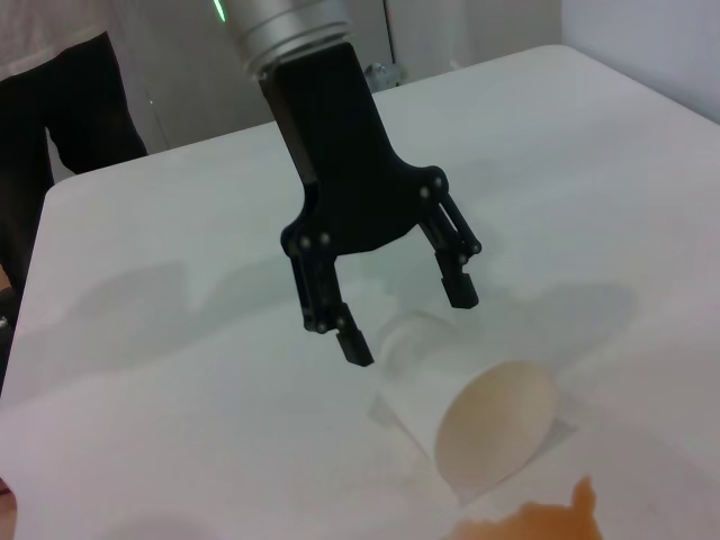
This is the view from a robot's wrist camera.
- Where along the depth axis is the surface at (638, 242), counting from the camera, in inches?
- around 19.5 in
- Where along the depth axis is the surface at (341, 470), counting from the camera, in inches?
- around 14.8 in
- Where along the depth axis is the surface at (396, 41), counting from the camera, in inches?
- around 71.8 in
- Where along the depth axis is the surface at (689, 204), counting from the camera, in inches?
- around 20.6 in
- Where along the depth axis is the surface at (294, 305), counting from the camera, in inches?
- around 19.6 in
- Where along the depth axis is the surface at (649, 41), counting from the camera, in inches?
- around 26.3 in
